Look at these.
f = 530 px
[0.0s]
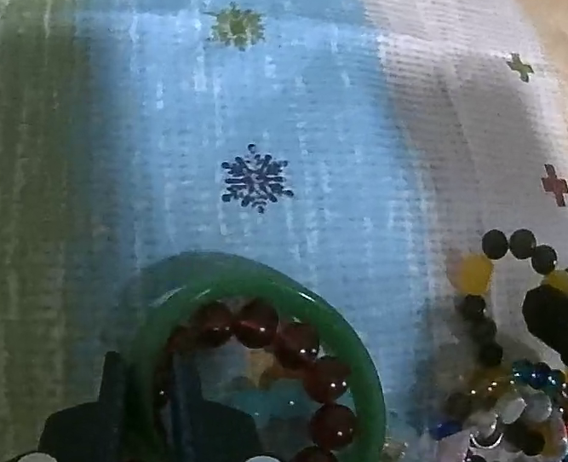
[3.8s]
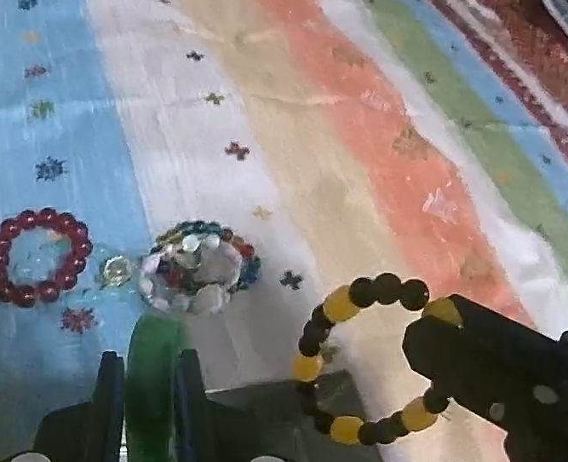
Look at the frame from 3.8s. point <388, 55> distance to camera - 62 cm
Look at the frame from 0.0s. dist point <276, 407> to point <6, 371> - 8 cm
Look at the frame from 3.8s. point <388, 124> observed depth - 52 cm
